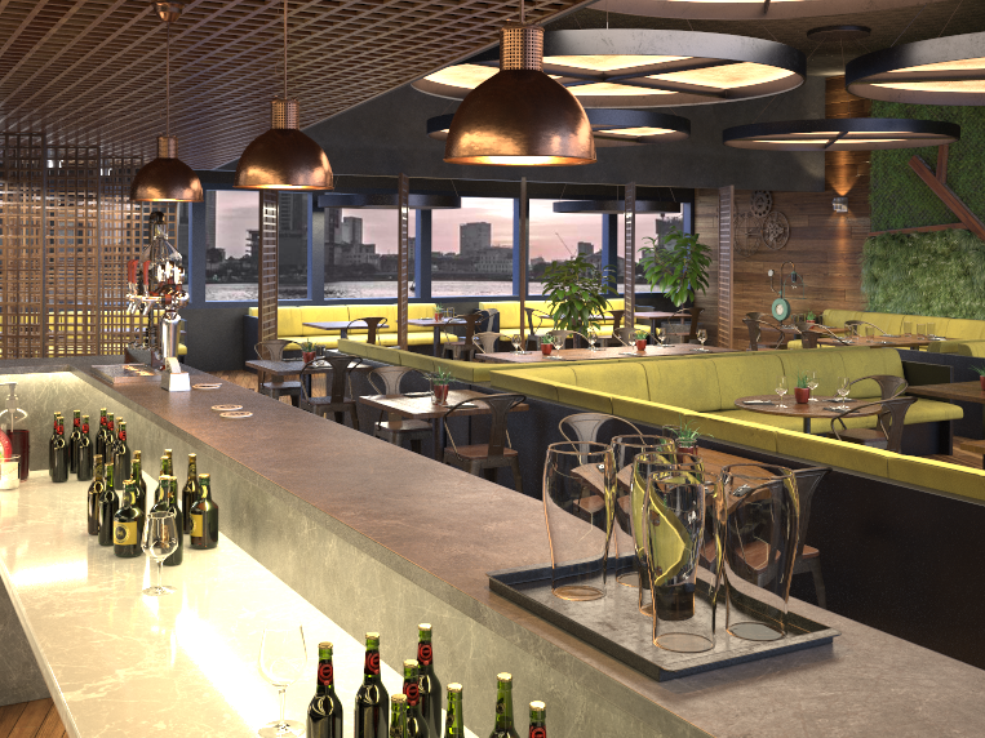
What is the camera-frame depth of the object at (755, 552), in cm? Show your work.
Opposite edges: (759, 462), (759, 642)
True size across the line of sight ≈ 22.9 cm
Size in the image = 642 − 462 = 180 px
Focal length ≈ 1140 px
Depth = focal length × true size / size in the image = 1140 × 22.9 / 180 = 145.0 cm
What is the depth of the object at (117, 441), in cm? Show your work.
Opposite edges: (119, 417), (115, 465)
True size across the line of sight ≈ 19.0 cm
Size in the image = √((119 − 115)² + (465 − 417)²) = 48 px
Depth = focal length × true size / size in the image = 1140 × 19.0 / 48 = 451.2 cm
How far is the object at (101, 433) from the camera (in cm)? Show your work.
Opposite edges: (102, 407), (100, 455)
True size across the line of sight ≈ 19.6 cm
Size in the image = √((102 − 100)² + (455 − 407)²) = 48 px
Depth = focal length × true size / size in the image = 1140 × 19.6 / 48 = 465.5 cm
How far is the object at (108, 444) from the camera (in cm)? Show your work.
Opposite edges: (107, 413), (106, 464)
True size across the line of sight ≈ 20.7 cm
Size in the image = √((107 − 106)² + (464 − 413)²) = 51 px
Depth = focal length × true size / size in the image = 1140 × 20.7 / 51 = 462.7 cm
